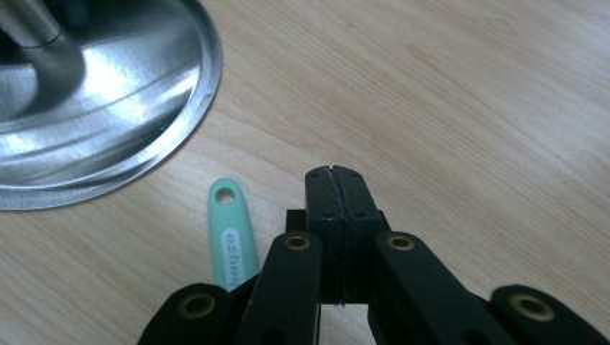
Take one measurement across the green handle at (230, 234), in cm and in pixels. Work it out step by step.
True size ≈ 1.7 cm
Endpoints: (209, 236), (252, 232)
Size in pixels = √((252 − 209)² + (236 − 232)²) = 43 px
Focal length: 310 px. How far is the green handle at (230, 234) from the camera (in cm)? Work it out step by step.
Depth = focal length × true size / size in pixels = 310 × 1.7 / 43 = 12.3 cm
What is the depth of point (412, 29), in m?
0.18
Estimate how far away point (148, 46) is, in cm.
15.4
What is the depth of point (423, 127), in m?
0.16
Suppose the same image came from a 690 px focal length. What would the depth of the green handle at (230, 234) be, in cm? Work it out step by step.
Depth = focal length × true size / size in pixels = 690 × 1.7 / 43 = 27.3 cm
